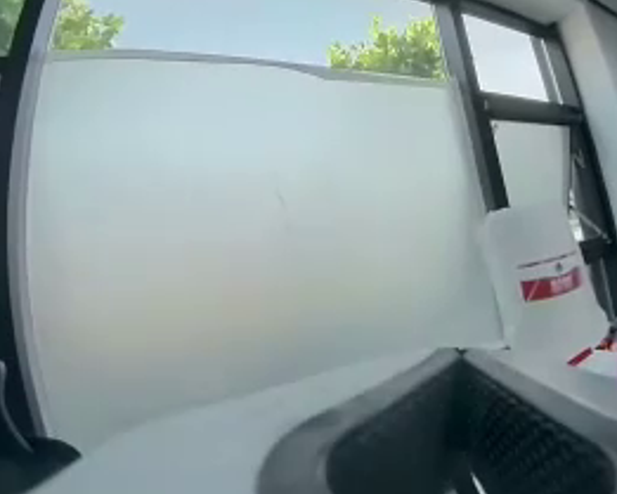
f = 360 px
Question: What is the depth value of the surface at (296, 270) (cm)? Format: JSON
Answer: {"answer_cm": 124}

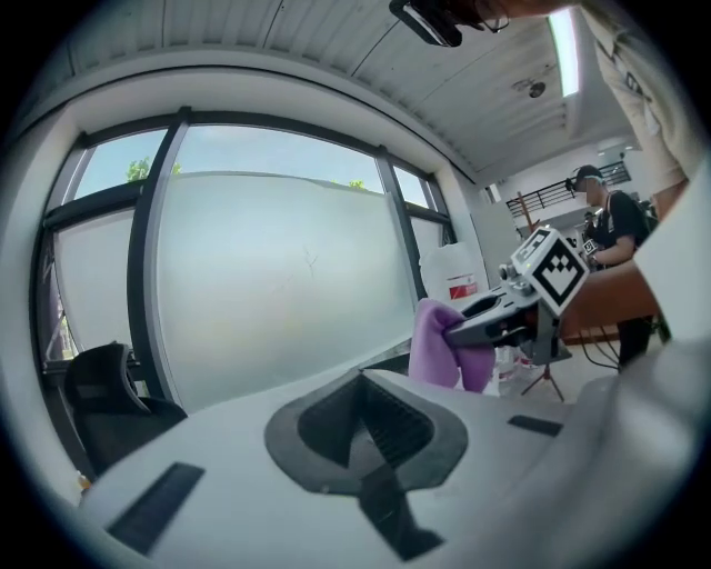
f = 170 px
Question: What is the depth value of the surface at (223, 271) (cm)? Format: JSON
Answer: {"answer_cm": 70}

